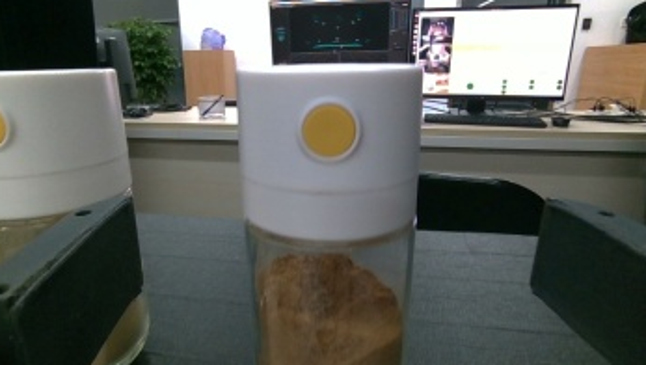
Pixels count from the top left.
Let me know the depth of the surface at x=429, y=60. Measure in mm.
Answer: 1657
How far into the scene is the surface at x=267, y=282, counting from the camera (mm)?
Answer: 129
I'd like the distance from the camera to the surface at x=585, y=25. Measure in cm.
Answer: 394.0
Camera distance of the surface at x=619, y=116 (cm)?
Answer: 161.8
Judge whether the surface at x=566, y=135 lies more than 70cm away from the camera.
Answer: yes
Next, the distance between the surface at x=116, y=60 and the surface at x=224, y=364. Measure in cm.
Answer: 212.5
